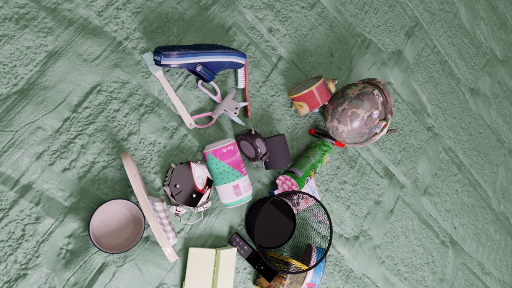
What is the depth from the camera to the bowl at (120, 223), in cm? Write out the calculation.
Edge pixels: (88, 226), (145, 226)
True size parallel to the image plane ≈ 12.3 cm
Apparent size = 145 - 88 = 57 px
Focal length ≈ 370 px
Depth = focal length * true size / apparent size = 370 * 12.3 / 57 = 79.8 cm
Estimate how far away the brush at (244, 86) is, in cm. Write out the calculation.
Edge pixels: (246, 59), (249, 118)
True size parallel to the image plane ≈ 16.5 cm
Apparent size = sqrt((249 - 246)^2 + (118 - 59)^2) = 59 px
Depth = focal length * true size / apparent size = 370 * 16.5 / 59 = 103.5 cm
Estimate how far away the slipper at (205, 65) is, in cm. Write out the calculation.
Edge pixels: (153, 60), (246, 60)
True size parallel to the image plane ≈ 23.6 cm
Apparent size = 246 - 153 = 93 px
Depth = focal length * true size / apparent size = 370 * 23.6 / 93 = 93.9 cm
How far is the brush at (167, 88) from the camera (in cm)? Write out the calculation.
Edge pixels: (145, 53), (194, 127)
True size parallel to the image plane ≈ 22.3 cm
Apparent size = sqrt((194 - 145)^2 + (127 - 53)^2) = 89 px
Depth = focal length * true size / apparent size = 370 * 22.3 / 89 = 92.7 cm
